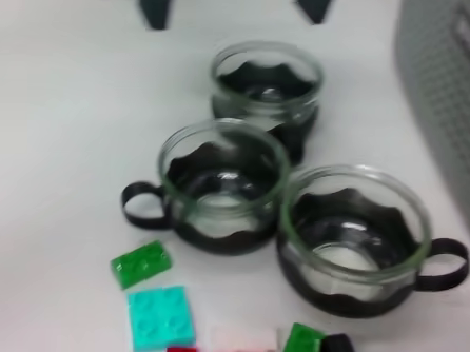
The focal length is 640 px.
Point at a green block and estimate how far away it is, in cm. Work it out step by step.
Position in the image: (149, 260)
Endpoints: (115, 276), (167, 253)
Span in the image = sqrt((167 - 115)^2 + (276 - 253)^2) = 57 px
Physical span: about 3.2 cm
Distance = focal length * physical span / span in the image = 640 * 3.2 / 57 = 35.9 cm
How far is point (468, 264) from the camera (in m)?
0.353
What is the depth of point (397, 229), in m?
0.355
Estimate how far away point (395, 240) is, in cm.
35.6
